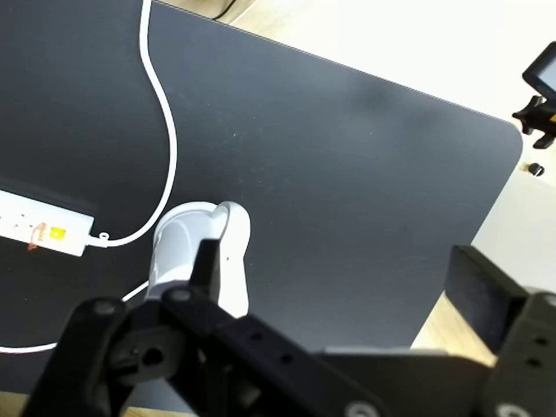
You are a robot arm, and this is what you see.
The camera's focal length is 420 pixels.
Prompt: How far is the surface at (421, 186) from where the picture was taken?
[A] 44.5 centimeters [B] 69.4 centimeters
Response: [B]

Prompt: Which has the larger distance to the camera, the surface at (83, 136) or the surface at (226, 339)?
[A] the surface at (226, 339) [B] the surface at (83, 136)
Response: [B]

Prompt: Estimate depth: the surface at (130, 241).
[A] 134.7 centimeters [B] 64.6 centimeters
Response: [B]

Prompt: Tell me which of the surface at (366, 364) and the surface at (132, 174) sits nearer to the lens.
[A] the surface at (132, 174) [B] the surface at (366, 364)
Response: [B]

